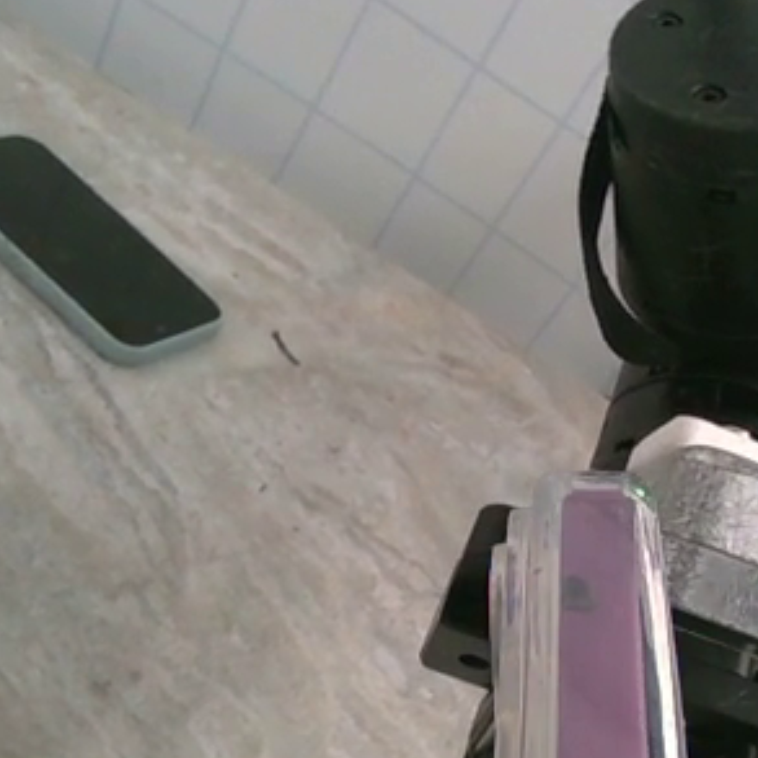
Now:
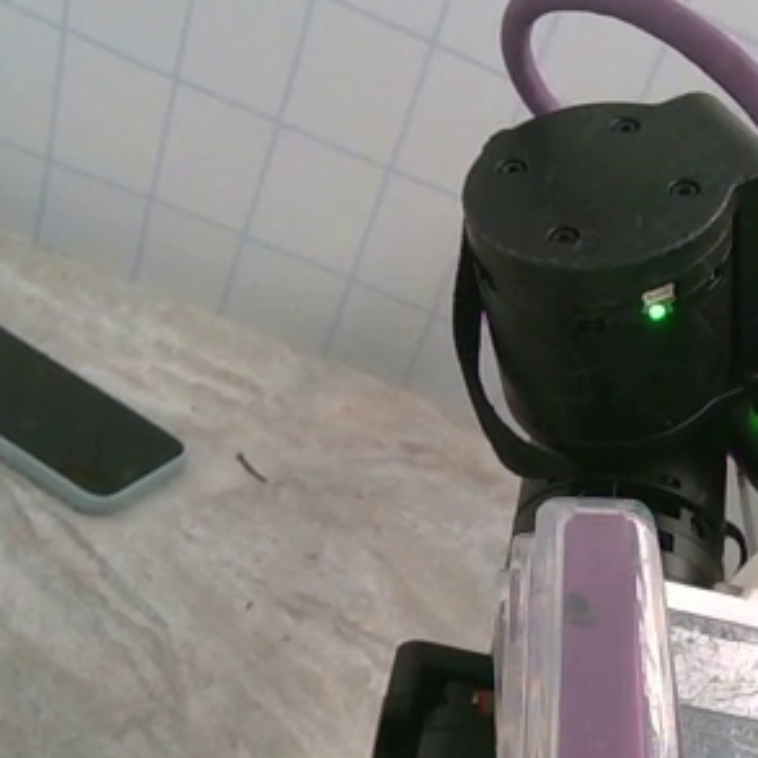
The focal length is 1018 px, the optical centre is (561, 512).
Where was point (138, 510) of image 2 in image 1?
[163, 368]
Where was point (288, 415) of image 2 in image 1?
[330, 301]
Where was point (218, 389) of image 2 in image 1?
[263, 260]
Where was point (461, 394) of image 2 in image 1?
[504, 316]
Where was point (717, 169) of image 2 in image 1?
moved
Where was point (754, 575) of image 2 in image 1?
moved
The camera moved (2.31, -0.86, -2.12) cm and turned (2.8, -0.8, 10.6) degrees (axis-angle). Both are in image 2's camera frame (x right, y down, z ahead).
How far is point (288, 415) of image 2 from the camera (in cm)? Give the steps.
In image 1: (330, 301)
Lens distortion: small
With the camera's turn undone = (330, 301) rotated by (-2.8, 0.8, -10.6) degrees = (317, 397)
Disparity in x = 317 - 288 = 29 px
Pixels from centre = 317 - 561 = -244 px
Depth = (focal length * move right - pixels from centre * move ahead) / disparity = (1018 * 2.31 - (-244) * (-2.12)) / 29 = (2351.58 - 517.28) / 29 = 1834.3 / 29 = 63.3 cm
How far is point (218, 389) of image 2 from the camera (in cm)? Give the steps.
In image 1: (263, 260)
Lens distortion: small
With the camera's turn undone = (263, 260) rotated by (-2.8, 0.8, -10.6) degrees = (245, 370)
Disparity in x = 245 - 218 = 27 px
Pixels from centre = 245 - 561 = -316 px
Depth = (focal length * move right - pixels from centre * move ahead) / disparity = (1018 * 2.31 - (-316) * (-2.12)) / 27 = (2351.58 - 669.92) / 27 = 1681.66 / 27 = 62.3 cm
